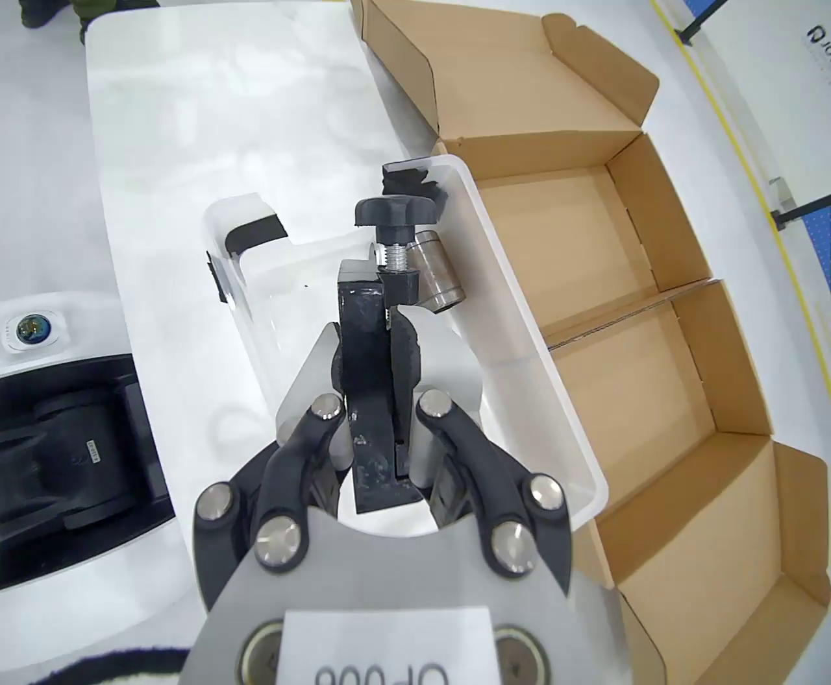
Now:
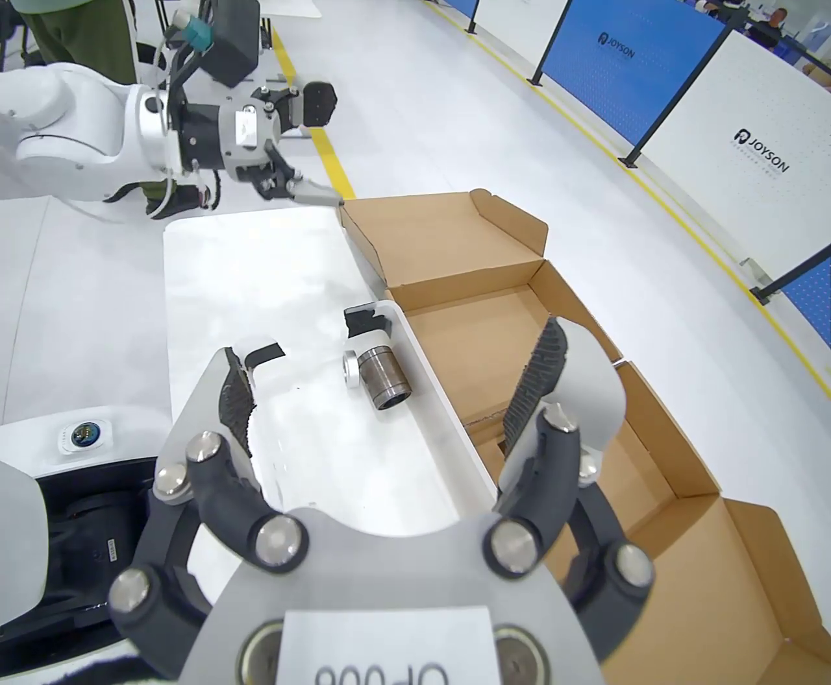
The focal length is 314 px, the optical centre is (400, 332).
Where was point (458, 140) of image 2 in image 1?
out of view
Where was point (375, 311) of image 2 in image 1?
[427, 173]
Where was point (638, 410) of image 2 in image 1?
[709, 338]
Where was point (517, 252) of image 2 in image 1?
[608, 115]
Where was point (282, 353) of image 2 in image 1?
[283, 232]
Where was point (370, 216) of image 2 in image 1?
[401, 27]
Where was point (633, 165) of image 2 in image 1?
[689, 41]
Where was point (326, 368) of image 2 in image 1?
[346, 257]
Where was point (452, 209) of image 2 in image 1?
[519, 39]
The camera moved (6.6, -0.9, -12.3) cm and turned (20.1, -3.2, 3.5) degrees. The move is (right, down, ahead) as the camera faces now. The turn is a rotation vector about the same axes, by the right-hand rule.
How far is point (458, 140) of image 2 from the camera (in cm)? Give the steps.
In image 1: out of view, so can't triangulate
Depth ≈ 213.1 cm
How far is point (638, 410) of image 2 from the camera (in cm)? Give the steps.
In image 1: (709, 338)
Lens distortion: too large to triangulate
Depth ≈ 46.0 cm
